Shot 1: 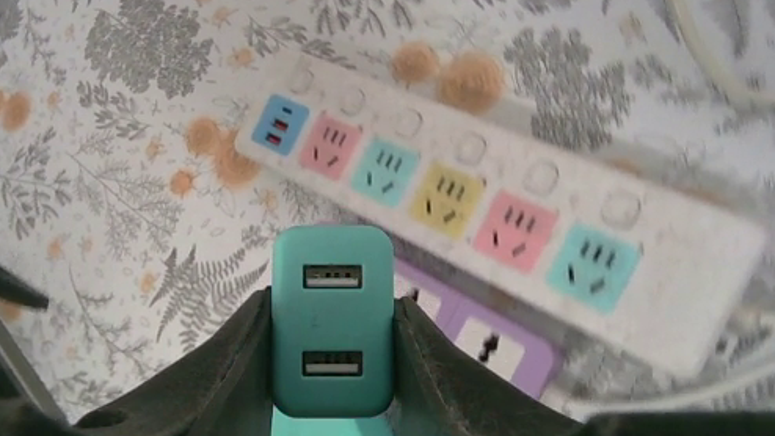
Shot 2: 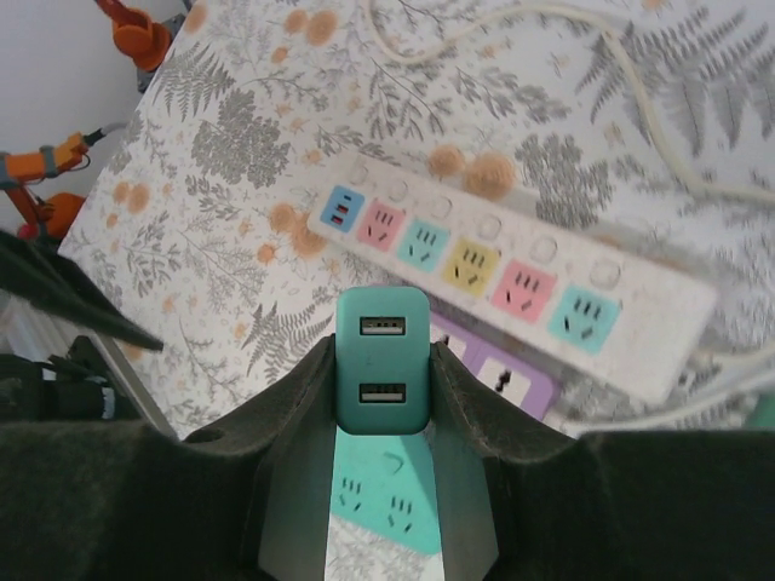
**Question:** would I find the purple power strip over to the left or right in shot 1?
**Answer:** Right

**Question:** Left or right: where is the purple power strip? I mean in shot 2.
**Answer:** Right

